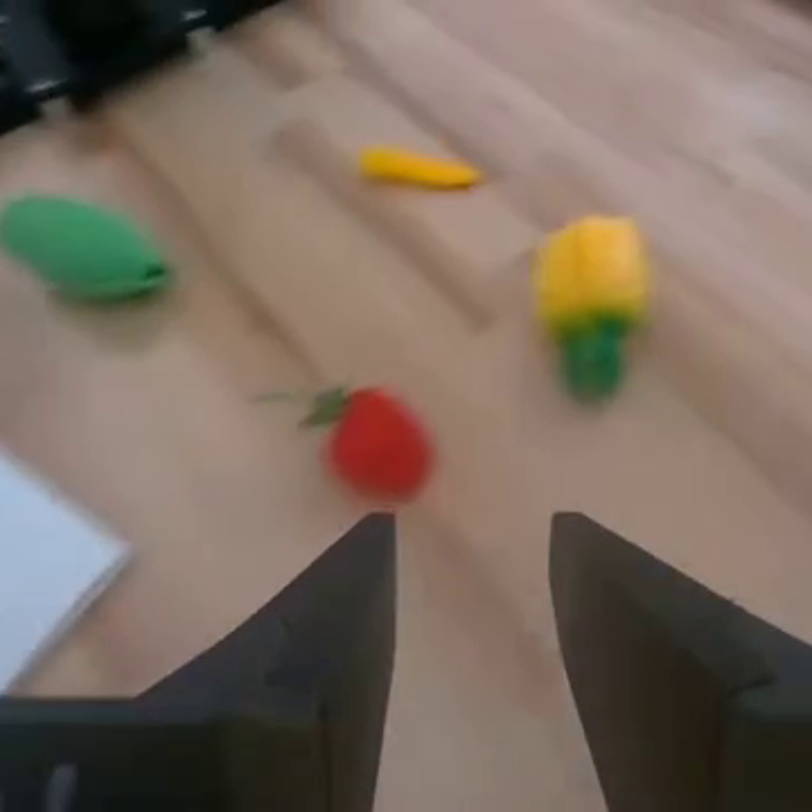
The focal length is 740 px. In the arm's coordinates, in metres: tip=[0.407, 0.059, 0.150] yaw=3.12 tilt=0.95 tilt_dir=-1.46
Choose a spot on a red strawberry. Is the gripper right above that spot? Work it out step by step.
Red strawberry: pixel (382, 459)
Spot straight below the gripper: (530, 733)
Gap right in the image ≈ -0.048 m
Gap up in the image ≈ 0.096 m
Image right, in the arm's axes = (cos(yaw), sin(yaw)) = (cos(3.12), sin(3.12)) = (-1.000, 0.022)
Image up, in the arm's axes = (-sin(yaw), cos(yaw)) = (-0.022, -1.000)
Move = gap right · image right + gap up · image up = -0.048 · (-1.000, 0.022) + 0.096 · (-0.022, -1.000) = (0.046, -0.097) m
Target = tip + move = (0.407, 0.059) + (0.046, -0.097) = (0.453, -0.038) m
Length of the move = √(0.046² + (-0.097)²) = 0.107 m
Lined up (within 0.02 m)? 0.107 ≥ 0.02, so no
